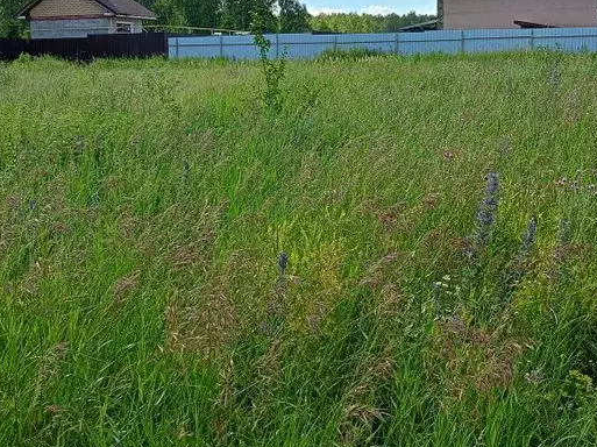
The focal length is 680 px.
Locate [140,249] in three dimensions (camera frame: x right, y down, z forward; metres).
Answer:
(-0.72, 0.11, 3.16)

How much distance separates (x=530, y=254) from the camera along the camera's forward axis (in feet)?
10.9

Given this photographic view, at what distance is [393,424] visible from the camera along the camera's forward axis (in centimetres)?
227

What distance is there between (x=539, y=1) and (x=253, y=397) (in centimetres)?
3404

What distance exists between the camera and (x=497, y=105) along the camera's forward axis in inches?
279

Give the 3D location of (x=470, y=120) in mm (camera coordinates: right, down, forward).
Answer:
(1630, -983, 6415)

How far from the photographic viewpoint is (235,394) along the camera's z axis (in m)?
2.22

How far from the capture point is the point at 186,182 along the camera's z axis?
445 cm

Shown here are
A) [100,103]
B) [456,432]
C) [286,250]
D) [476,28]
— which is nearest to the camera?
[456,432]

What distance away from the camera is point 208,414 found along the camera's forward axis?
2.16 metres

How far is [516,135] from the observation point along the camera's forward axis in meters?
5.76

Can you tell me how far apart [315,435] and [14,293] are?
4.20ft

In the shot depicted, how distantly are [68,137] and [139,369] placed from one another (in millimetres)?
3744

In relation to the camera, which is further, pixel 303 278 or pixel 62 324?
pixel 303 278

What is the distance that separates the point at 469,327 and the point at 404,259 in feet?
2.30

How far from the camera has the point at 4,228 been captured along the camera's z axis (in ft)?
10.6

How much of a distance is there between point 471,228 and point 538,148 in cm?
197

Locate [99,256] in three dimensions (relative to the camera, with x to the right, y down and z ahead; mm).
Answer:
(-893, 141, 3101)

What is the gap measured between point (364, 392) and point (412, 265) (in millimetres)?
1016

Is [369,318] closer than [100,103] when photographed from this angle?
Yes

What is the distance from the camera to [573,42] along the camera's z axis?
25.7 metres

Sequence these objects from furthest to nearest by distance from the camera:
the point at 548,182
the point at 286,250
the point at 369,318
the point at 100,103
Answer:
1. the point at 100,103
2. the point at 548,182
3. the point at 286,250
4. the point at 369,318

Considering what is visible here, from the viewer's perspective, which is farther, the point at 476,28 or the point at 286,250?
the point at 476,28
